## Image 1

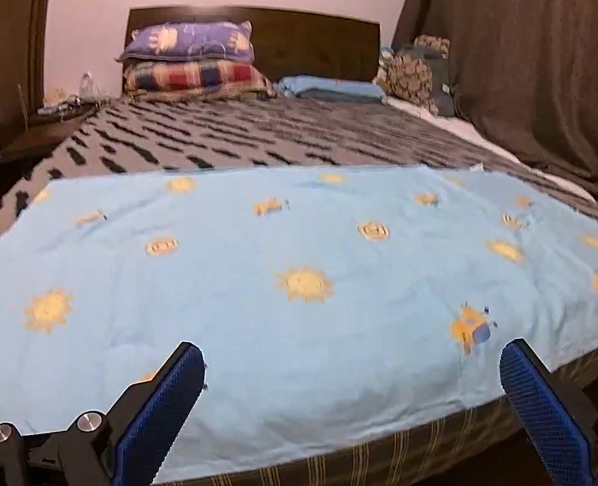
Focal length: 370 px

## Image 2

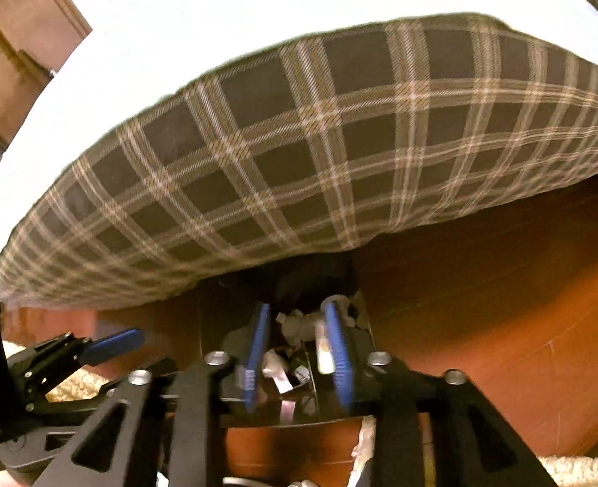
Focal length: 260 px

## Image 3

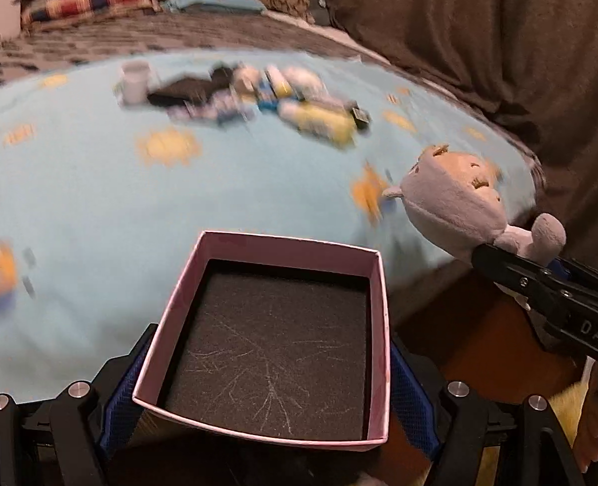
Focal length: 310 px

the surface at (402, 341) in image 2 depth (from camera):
0.4 m.
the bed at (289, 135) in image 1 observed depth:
1.0 m.
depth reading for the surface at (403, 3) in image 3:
1.0 m.
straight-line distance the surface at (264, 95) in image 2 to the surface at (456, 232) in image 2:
0.5 m.
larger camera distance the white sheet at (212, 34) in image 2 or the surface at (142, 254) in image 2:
The surface at (142, 254) in image 2.
